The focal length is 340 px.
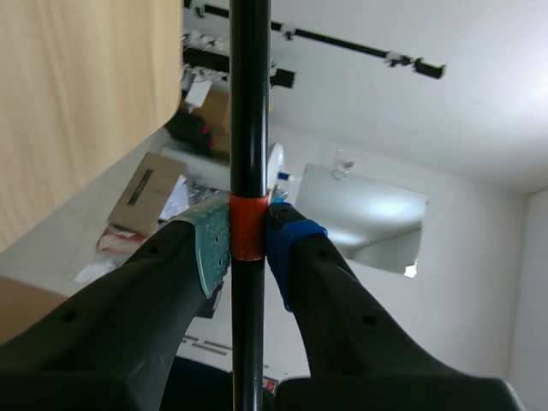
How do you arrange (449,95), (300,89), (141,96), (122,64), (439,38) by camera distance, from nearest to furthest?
(122,64)
(141,96)
(439,38)
(449,95)
(300,89)

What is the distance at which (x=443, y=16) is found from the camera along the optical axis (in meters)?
1.291

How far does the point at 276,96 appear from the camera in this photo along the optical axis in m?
2.170

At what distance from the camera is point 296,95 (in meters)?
2.092

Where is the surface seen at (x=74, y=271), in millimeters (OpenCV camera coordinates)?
(-994, 328, 1614)

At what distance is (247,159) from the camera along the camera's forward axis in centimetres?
10.6

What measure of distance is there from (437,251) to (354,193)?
0.699 m

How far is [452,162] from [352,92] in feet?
3.049

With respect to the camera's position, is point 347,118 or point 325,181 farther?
point 325,181

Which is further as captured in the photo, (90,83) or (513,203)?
(513,203)

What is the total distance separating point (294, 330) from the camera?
7.362 ft

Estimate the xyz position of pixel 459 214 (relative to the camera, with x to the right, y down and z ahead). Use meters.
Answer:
(1.292, 0.078, 2.386)

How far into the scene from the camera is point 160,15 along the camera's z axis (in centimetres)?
38.8

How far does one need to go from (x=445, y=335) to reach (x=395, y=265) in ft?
1.830

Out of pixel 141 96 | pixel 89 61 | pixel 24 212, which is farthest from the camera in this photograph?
pixel 141 96

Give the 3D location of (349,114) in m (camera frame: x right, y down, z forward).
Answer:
(0.446, -0.566, 2.119)

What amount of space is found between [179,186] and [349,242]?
49.18 inches

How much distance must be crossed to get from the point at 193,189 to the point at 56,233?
0.899 metres

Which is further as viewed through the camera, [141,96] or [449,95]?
[449,95]

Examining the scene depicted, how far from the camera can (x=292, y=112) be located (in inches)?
90.29

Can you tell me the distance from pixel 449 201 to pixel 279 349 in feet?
5.208

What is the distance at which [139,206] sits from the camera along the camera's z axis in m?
1.838

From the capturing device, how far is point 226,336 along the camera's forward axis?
213.5cm
